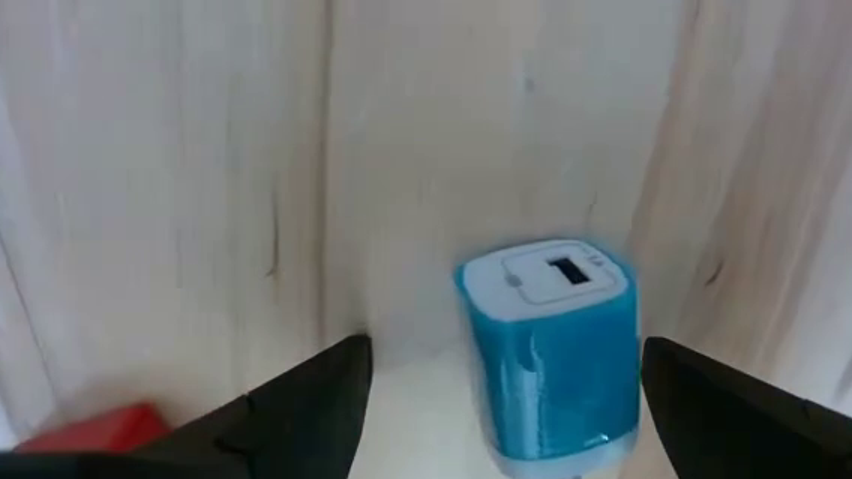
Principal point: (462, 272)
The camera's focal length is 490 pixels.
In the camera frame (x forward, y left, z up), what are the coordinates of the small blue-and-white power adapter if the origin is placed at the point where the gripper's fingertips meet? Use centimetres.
(-2.6, -0.4, 1.4)

